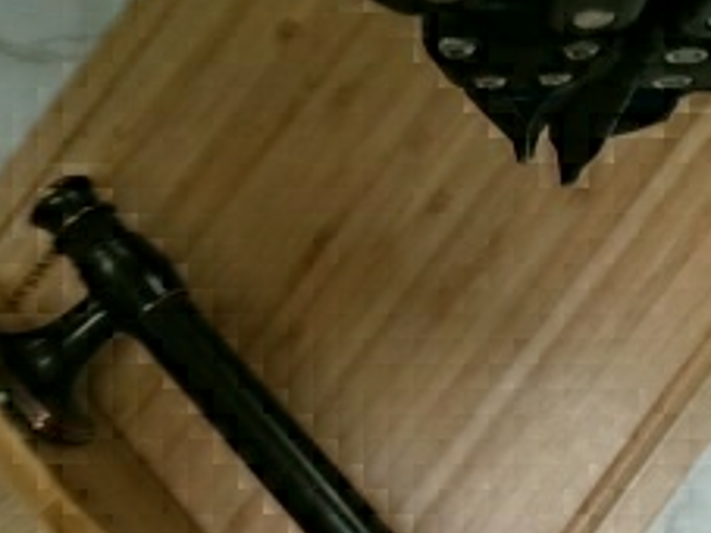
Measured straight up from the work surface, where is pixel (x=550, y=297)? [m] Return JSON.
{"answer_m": 0.018}
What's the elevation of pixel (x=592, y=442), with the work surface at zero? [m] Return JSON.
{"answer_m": 0.018}
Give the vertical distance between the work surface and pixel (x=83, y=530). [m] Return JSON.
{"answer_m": 0.116}
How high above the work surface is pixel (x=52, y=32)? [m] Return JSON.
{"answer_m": 0.000}
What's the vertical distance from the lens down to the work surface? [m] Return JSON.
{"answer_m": 0.400}
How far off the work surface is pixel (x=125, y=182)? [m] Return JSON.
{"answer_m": 0.018}
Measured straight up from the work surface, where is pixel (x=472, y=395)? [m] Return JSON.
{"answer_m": 0.018}
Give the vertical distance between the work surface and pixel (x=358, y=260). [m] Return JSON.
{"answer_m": 0.018}
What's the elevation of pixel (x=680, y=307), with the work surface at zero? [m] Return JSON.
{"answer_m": 0.017}
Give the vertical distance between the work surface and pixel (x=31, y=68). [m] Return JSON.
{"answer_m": 0.000}
